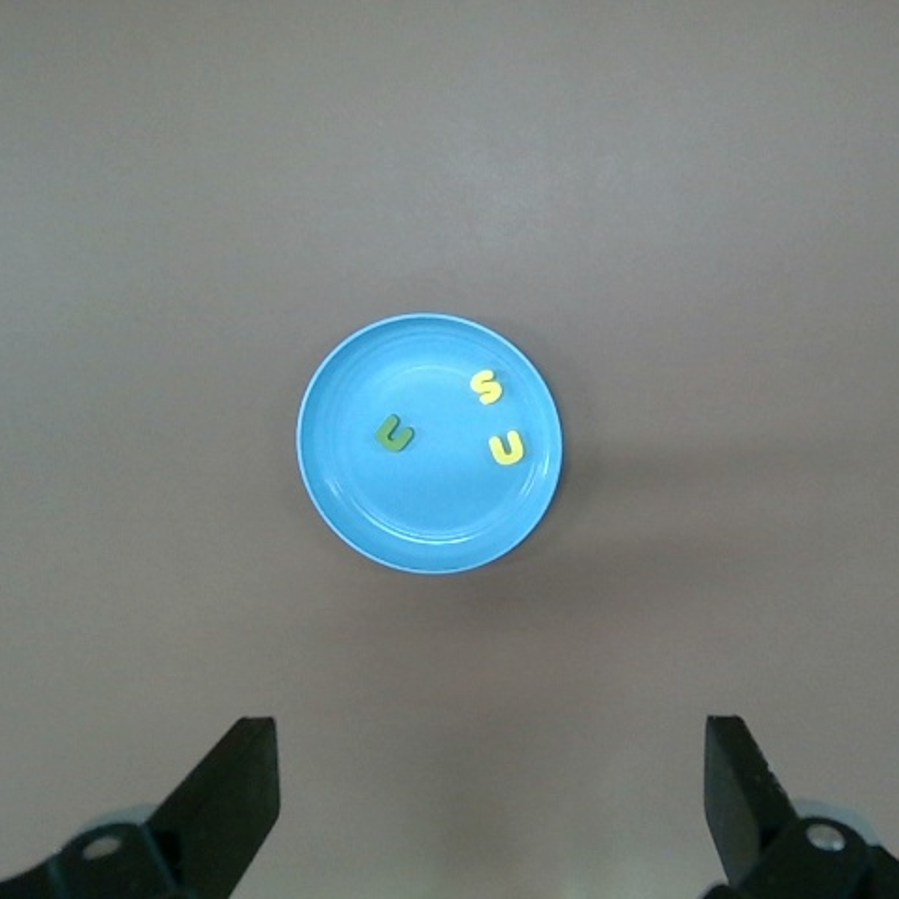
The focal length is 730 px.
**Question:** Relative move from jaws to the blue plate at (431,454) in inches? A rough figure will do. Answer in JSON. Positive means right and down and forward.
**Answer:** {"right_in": -3, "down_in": -1, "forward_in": 16}

